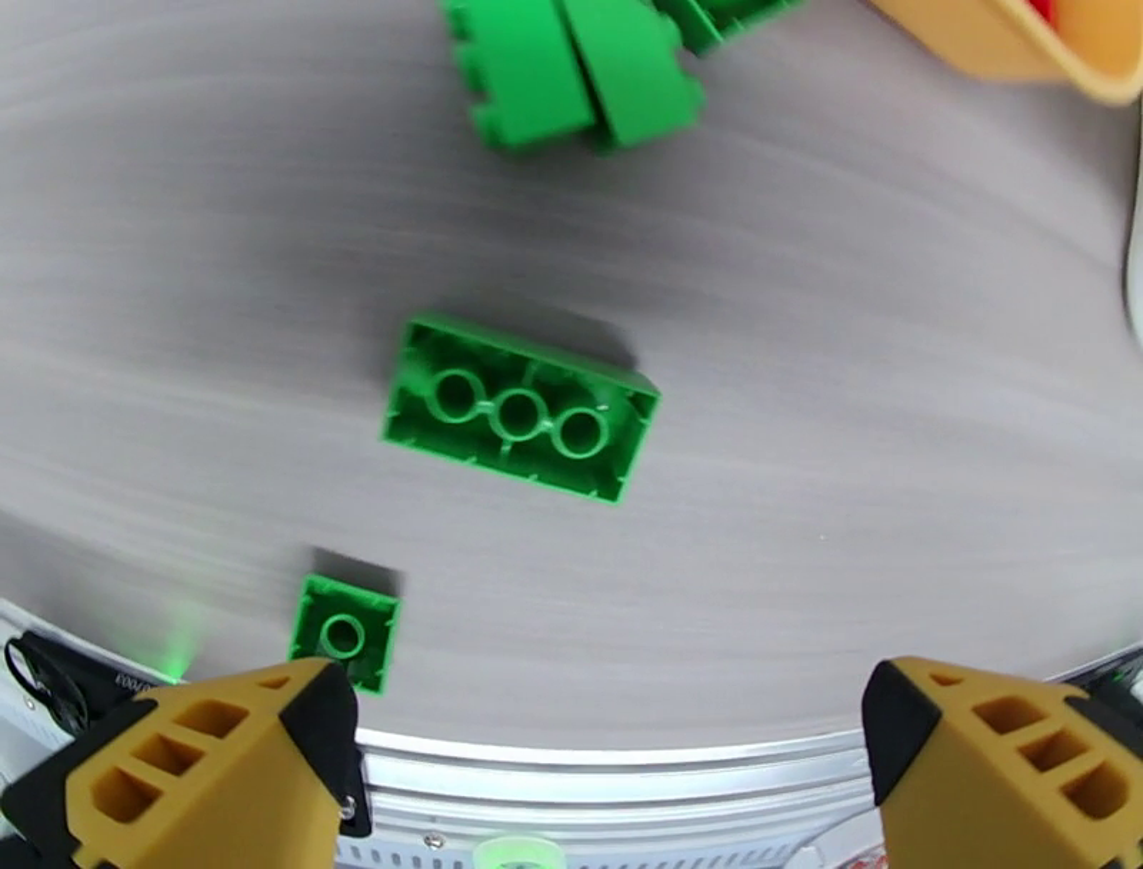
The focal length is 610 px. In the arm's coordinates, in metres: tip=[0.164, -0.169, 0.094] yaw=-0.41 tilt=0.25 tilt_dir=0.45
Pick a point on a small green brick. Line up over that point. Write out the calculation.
Small green brick: at (345, 632)
Where the gripper would land: (546, 499)
Error right in the picture ≈ -0.065 m
Error up in the picture ≈ -0.038 m
Picture right, in the arm's axes = (cos(yaw), sin(yaw)) = (cos(-0.41), sin(-0.41)) = (0.917, -0.399)
Picture up, in the arm's axes = (-sin(yaw), cos(yaw)) = (0.399, 0.917)
Move = error right × picture right + error up × picture up = -0.065 × (0.917, -0.399) + (-0.038) × (0.399, 0.917) = (-0.075, -0.009) m
Target = tip + move = (0.164, -0.169) + (-0.075, -0.009) = (0.089, -0.178) m
Length of the move = √((-0.075)² + (-0.009)²) = 0.076 m
Lined up to begin with (within 0.02 m)? 0.076 ≥ 0.02, so no
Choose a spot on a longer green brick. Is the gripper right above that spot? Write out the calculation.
Longer green brick: at (522, 425)
Where the gripper would land: (546, 499)
Error right in the picture ≈ -0.008 m
Error up in the picture ≈ 0.028 m
Picture right, in the arm's axes = (cos(yaw), sin(yaw)) = (cos(-0.41), sin(-0.41)) = (0.917, -0.399)
Picture up, in the arm's axes = (-sin(yaw), cos(yaw)) = (0.399, 0.917)
Move = error right × picture right + error up × picture up = -0.008 × (0.917, -0.399) + 0.028 × (0.399, 0.917) = (0.004, 0.029) m
Target = tip + move = (0.164, -0.169) + (0.004, 0.029) = (0.168, -0.140) m
Length of the move = √(0.004² + 0.029²) = 0.029 m
Lined up (within 0.02 m)? 0.029 ≥ 0.02, so no
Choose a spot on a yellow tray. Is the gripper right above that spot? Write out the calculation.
Yellow tray: at (1000, 37)
Where the gripper would land: (546, 499)
Error right in the picture ≈ 0.106 m
Error up in the picture ≈ 0.137 m
Picture right, in the arm's axes = (cos(yaw), sin(yaw)) = (cos(-0.41), sin(-0.41)) = (0.917, -0.399)
Picture up, in the arm's axes = (-sin(yaw), cos(yaw)) = (0.399, 0.917)
Move = error right × picture right + error up × picture up = 0.106 × (0.917, -0.399) + 0.137 × (0.399, 0.917) = (0.152, 0.083) m
Target = tip + move = (0.164, -0.169) + (0.152, 0.083) = (0.316, -0.086) m
Length of the move = √(0.152² + 0.083²) = 0.173 m
Lined up (within 0.02 m)? 0.173 ≥ 0.02, so no
